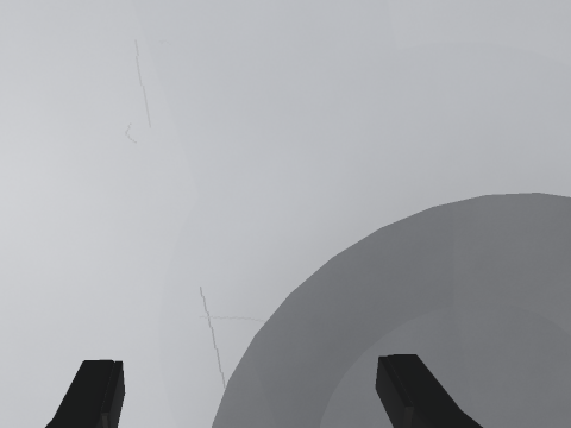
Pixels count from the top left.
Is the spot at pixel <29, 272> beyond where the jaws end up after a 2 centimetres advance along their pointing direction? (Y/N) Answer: Y
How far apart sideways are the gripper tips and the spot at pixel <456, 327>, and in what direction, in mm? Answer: right 81 millimetres
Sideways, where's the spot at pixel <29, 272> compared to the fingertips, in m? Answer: left 0.071 metres
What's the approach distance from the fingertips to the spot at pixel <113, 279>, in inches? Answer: around 2.1 inches
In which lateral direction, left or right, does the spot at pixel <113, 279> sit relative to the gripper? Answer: left
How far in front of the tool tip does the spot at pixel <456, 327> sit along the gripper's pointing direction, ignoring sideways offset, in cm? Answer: around 5.5 centimetres
